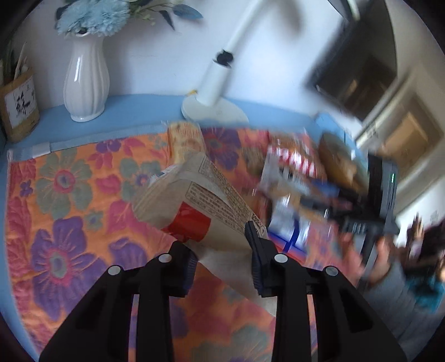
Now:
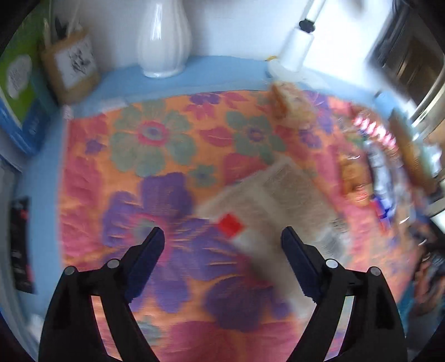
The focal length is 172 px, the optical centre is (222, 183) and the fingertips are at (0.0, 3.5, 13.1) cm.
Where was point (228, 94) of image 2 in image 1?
[128, 140]
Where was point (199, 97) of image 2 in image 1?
[104, 144]
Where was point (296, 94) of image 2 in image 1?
[190, 135]
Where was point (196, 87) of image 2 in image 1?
[105, 133]
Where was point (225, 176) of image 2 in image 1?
[109, 221]
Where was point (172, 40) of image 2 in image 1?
[89, 86]
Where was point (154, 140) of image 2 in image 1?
[64, 188]
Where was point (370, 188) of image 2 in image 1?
[264, 224]
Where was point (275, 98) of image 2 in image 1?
[168, 142]
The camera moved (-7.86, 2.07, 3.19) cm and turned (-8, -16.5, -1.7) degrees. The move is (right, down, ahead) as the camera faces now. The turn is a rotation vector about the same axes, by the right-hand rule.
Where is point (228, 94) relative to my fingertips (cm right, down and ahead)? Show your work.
Same point in image 1: (128, 140)
Lens distortion: too large to triangulate
Estimated depth: about 21.5 cm
Right of the camera: about 0.8 cm
Down from the camera: about -12.3 cm
Offset = (right, down, depth) - fingertips = (0.8, -12.3, 21.5) - (0.0, 3.5, 13.1) = (0.8, -15.8, 8.4) cm
Would the fingertips close on that exact spot? no
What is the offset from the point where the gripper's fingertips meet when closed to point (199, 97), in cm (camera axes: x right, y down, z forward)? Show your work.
Same point in image 1: (104, 144)
Lens distortion: too large to triangulate
Estimated depth: about 20.5 cm
Right of the camera: about -3.0 cm
Down from the camera: about -11.4 cm
Offset = (right, down, depth) - fingertips = (-3.0, -11.4, 20.5) - (0.0, 3.5, 13.1) = (-3.0, -14.9, 7.4) cm
Would the fingertips close on that exact spot? no
